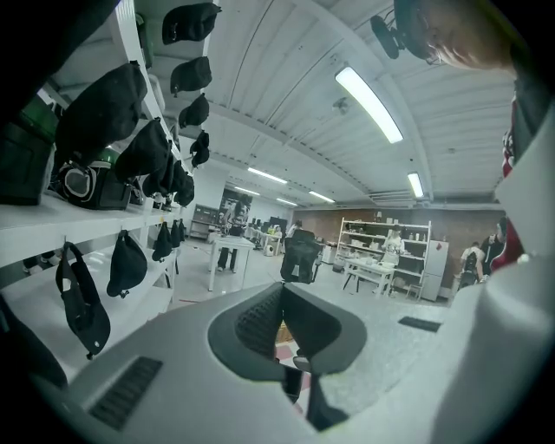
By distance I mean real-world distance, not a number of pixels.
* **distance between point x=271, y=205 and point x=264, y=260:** 2.03 m
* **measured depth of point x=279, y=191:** 4.68 m
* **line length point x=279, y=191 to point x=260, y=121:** 2.77 m
